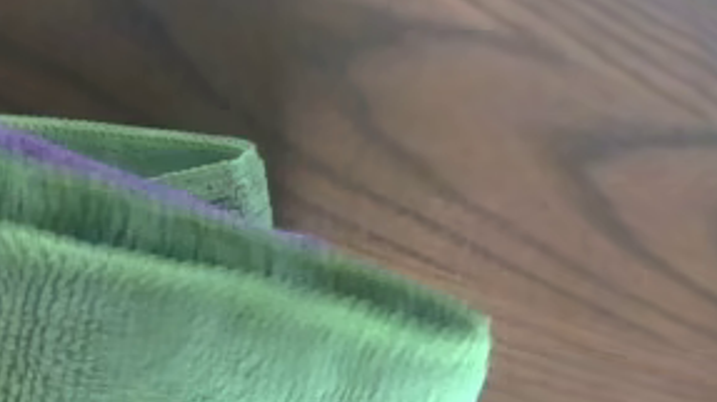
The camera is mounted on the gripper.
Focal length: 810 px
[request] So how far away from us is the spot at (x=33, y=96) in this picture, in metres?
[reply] Around 0.234 m.
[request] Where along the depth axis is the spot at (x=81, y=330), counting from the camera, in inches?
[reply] Around 4.9 in.
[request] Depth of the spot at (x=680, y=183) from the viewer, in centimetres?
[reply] Around 36.9 cm.
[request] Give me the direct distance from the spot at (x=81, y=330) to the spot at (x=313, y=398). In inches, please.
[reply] Around 1.6 in.
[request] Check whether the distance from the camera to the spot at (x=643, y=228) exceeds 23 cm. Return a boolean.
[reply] True
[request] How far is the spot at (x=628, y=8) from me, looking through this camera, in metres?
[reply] Around 0.359 m.
